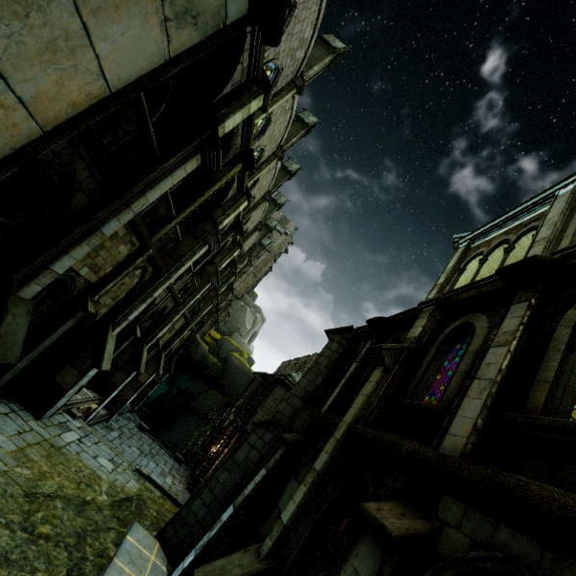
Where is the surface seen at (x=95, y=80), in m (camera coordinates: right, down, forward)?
(-1.31, -1.41, 2.10)

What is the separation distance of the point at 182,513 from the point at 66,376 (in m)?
6.37

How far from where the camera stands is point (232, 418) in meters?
27.2

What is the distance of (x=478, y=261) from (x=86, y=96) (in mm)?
11839

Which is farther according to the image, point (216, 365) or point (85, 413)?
point (216, 365)

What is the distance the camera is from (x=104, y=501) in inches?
377

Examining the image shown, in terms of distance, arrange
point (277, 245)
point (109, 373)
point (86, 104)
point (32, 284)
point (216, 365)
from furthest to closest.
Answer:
1. point (277, 245)
2. point (216, 365)
3. point (109, 373)
4. point (32, 284)
5. point (86, 104)

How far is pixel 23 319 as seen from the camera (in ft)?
22.4

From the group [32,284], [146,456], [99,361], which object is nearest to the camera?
[32,284]

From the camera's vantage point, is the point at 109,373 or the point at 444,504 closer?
the point at 444,504

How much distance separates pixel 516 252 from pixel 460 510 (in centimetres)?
847

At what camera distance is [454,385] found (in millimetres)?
4852

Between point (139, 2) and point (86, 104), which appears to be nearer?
point (139, 2)

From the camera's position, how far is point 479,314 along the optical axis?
570 centimetres

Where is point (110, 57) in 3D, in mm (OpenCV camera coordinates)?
(-1193, -1546, 2080)

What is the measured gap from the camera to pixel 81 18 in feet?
5.88

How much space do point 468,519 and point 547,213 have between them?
8708mm

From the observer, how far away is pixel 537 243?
304 inches

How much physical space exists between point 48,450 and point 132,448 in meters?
12.8

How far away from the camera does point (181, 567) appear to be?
6.74 meters

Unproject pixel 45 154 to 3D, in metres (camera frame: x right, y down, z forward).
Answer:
(-4.23, -2.33, 5.40)

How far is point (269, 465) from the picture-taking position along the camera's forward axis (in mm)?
7653

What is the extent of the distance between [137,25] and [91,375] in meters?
13.0
